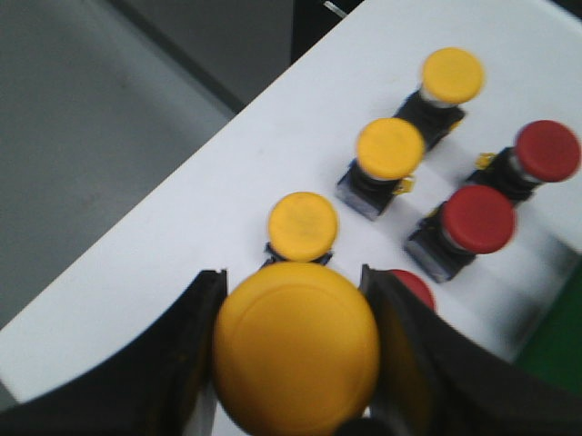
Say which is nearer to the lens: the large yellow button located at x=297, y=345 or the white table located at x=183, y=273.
large yellow button
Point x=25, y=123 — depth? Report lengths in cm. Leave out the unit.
118.2
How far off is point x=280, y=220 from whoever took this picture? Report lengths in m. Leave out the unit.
0.233
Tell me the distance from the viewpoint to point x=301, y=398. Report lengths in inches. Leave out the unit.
3.7
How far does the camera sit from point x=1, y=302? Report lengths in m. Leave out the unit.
1.019
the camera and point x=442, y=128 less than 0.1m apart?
no
